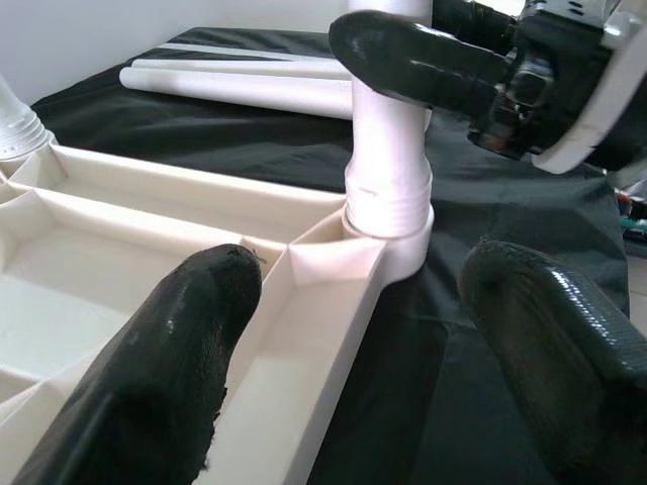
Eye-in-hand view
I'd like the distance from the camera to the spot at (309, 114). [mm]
Roughly 396 mm

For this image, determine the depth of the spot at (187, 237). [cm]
Roughly 25.0 cm

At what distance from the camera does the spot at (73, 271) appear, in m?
Roughly 0.257 m

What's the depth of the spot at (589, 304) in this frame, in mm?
Roughly 66 mm

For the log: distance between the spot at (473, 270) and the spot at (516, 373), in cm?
Roughly 2.7 cm

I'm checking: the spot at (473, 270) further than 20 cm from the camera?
Nope

